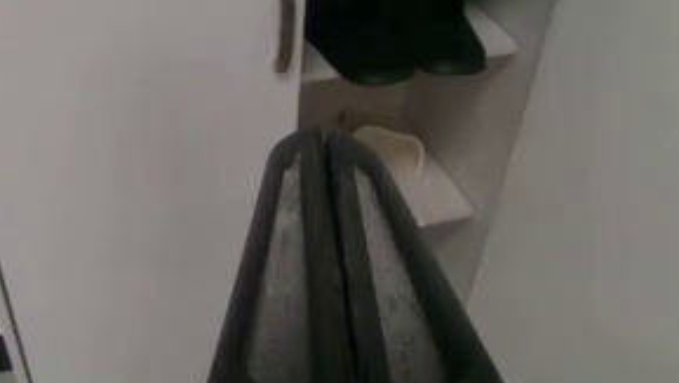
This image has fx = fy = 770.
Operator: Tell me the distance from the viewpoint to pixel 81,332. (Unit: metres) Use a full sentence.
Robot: The z-distance from the camera to pixel 81,332 is 0.618 metres.
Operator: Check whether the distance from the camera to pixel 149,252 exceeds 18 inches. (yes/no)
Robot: Yes
